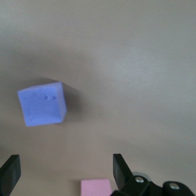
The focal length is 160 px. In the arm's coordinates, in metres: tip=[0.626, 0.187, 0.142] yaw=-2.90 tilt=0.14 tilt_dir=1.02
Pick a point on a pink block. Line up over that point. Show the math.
Pink block: at (95, 187)
Spot straight below the gripper: (78, 114)
Gap right in the image ≈ 0.035 m
Gap up in the image ≈ -0.149 m
Image right, in the arm's axes = (cos(yaw), sin(yaw)) = (cos(-2.90), sin(-2.90)) = (-0.971, -0.239)
Image up, in the arm's axes = (-sin(yaw), cos(yaw)) = (0.239, -0.971)
Move = gap right · image right + gap up · image up = 0.035 · (-0.971, -0.239) + (-0.149) · (0.239, -0.971) = (-0.070, 0.136) m
Goal = tip + move = (0.626, 0.187) + (-0.070, 0.136) = (0.556, 0.323) m
Distance to move = √((-0.070)² + 0.136²) = 0.153 m
Lined up to begin with (within 0.02 m)? 0.153 ≥ 0.02, so no
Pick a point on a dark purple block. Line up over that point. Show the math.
Dark purple block: at (42, 104)
Spot straight below the gripper: (78, 114)
Gap right in the image ≈ -0.048 m
Gap up in the image ≈ 0.035 m
Image right, in the arm's axes = (cos(yaw), sin(yaw)) = (cos(-2.90), sin(-2.90)) = (-0.971, -0.239)
Image up, in the arm's axes = (-sin(yaw), cos(yaw)) = (0.239, -0.971)
Move = gap right · image right + gap up · image up = -0.048 · (-0.971, -0.239) + 0.035 · (0.239, -0.971) = (0.055, -0.023) m
Goal = tip + move = (0.626, 0.187) + (0.055, -0.023) = (0.681, 0.164) m
Distance to move = √(0.055² + (-0.023)²) = 0.060 m
Lined up to begin with (within 0.02 m)? 0.060 ≥ 0.02, so no
